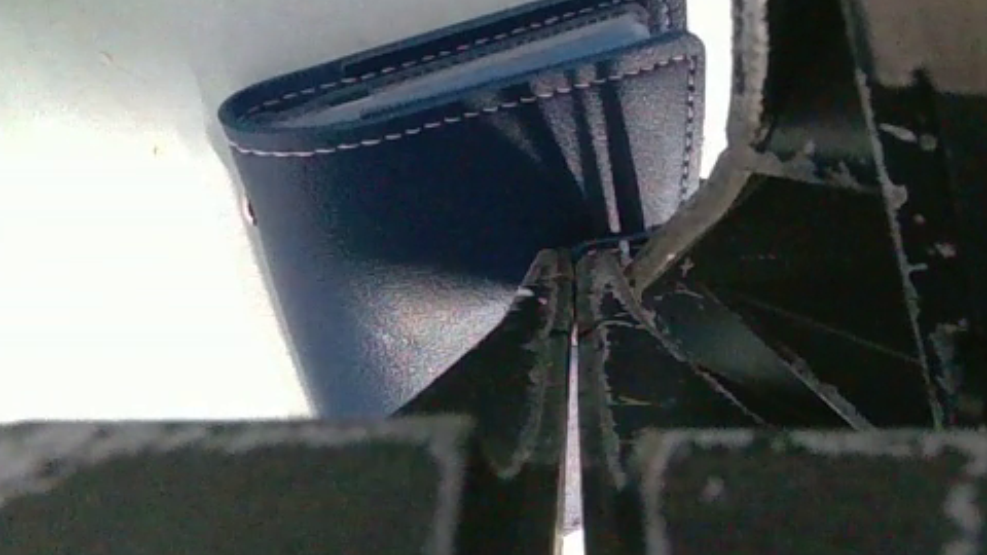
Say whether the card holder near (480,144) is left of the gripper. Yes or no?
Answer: Yes
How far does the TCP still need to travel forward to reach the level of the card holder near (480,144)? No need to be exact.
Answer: I'd say 0.01 m.
